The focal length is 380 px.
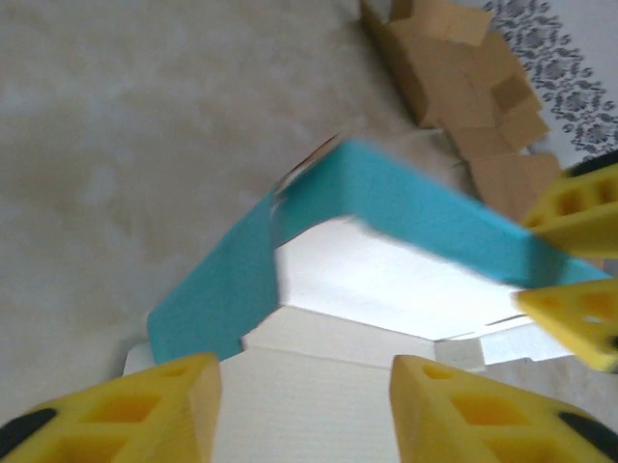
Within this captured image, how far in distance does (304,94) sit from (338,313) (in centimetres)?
18.7

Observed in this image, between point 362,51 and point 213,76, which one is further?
point 362,51

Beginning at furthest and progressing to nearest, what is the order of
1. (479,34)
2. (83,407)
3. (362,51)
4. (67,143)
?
(479,34) → (362,51) → (67,143) → (83,407)

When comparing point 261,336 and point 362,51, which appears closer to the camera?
point 261,336

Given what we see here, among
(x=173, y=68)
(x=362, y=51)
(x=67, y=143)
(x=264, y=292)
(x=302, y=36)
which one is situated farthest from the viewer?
(x=362, y=51)

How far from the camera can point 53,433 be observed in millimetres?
58

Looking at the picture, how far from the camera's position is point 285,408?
0.204 metres

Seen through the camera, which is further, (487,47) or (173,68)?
(487,47)

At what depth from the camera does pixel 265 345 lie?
212 mm

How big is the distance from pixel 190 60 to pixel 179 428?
0.256 meters

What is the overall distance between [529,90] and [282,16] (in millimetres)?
414

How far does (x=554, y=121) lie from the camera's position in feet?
1.994

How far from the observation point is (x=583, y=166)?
0.499 ft

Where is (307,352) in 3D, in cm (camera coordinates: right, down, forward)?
(0.3, 7.0, 22.5)

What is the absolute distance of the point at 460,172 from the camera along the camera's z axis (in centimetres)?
42.4

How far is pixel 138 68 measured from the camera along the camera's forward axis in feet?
0.771

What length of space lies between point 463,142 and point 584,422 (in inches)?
17.24

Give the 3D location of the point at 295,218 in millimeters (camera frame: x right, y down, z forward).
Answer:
(-2, -5, 113)

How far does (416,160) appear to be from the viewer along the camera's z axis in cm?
38.1

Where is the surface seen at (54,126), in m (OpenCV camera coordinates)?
(-0.127, -0.055, 0.192)

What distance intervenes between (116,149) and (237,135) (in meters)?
0.081

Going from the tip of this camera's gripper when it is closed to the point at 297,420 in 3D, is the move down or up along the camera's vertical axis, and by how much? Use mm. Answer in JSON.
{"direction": "down", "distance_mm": 67}

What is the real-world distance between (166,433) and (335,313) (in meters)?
0.185

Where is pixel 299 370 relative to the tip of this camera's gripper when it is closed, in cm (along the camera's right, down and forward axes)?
(-0.2, 4.4, 12.4)

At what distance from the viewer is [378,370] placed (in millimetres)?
249

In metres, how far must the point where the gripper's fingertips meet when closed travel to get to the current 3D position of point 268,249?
0.035

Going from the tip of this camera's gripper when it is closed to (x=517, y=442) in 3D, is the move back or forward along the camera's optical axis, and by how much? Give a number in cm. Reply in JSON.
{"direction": "back", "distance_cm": 3.6}
